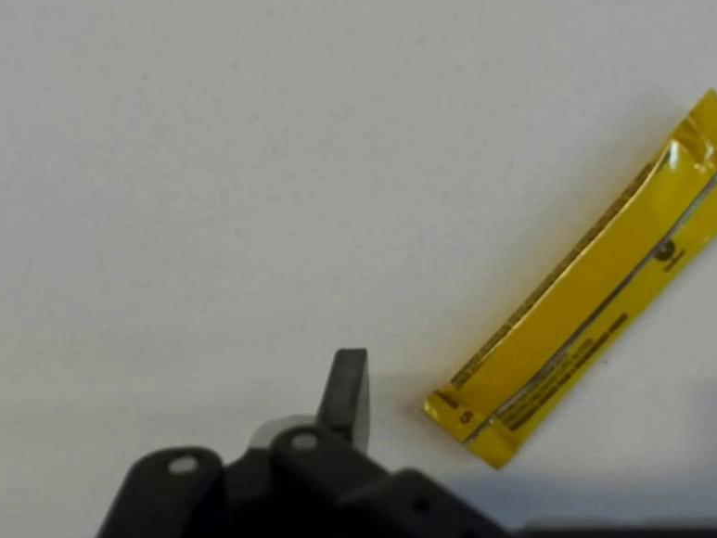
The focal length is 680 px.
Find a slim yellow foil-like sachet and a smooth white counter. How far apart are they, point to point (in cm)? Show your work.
Slim yellow foil-like sachet: at (606, 281), depth ≈ 17.0 cm
Smooth white counter: at (107, 179), depth ≈ 16.2 cm
Offset in the image plane ≈ 12.3 cm
Depth offset = 17.0 - 16.2 = 0.8 cm
Straight-line distance = √(offset in the image plane² + depth offset²) = √(12.3² + 0.8²) = 12.3 cm
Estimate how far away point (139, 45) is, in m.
0.16
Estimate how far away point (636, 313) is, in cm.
17.3
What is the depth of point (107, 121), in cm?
15.9
